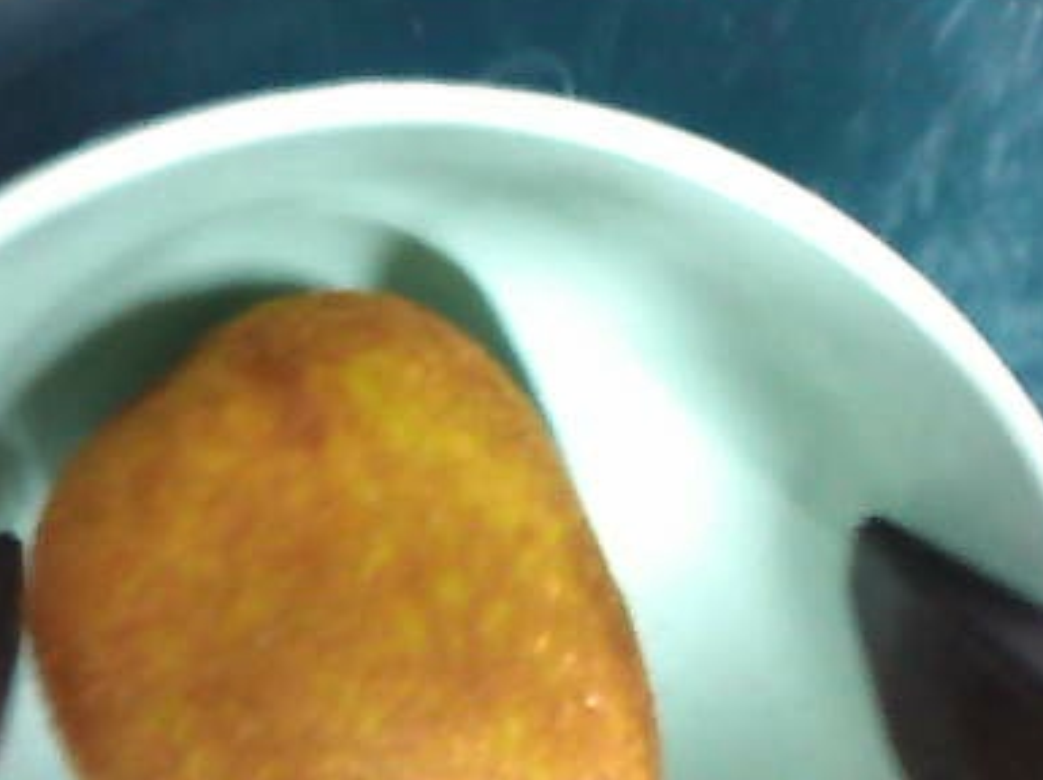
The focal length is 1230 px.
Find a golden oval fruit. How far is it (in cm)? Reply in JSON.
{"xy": [348, 602], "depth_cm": 11.1}
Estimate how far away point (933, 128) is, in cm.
16.7
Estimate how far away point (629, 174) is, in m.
0.12
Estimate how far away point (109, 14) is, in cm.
15.5
